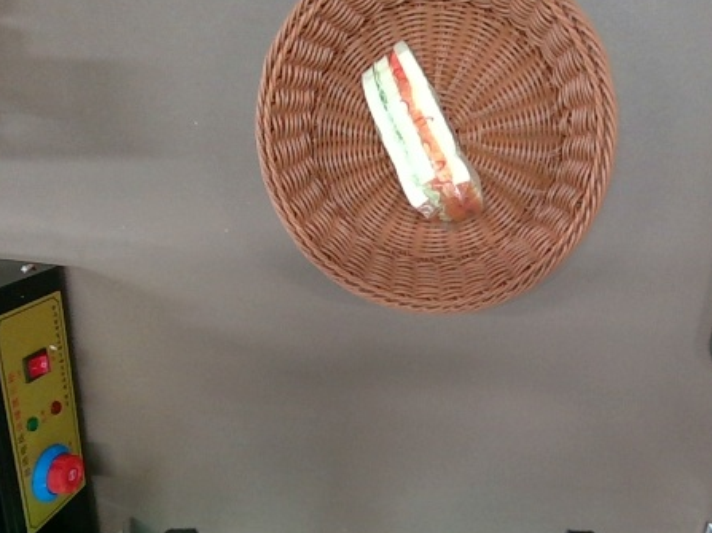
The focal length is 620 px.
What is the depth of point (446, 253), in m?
0.574
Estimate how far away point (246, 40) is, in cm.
53.6
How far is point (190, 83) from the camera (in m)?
0.551
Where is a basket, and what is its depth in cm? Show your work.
Pixel: (512, 56)
Opposite edges: (257, 132), (615, 132)
Apparent span = 615 - 257 = 358 px
True span: about 29.1 cm
Depth = focal length * true span / apparent span = 620 * 29.1 / 358 = 50.4 cm
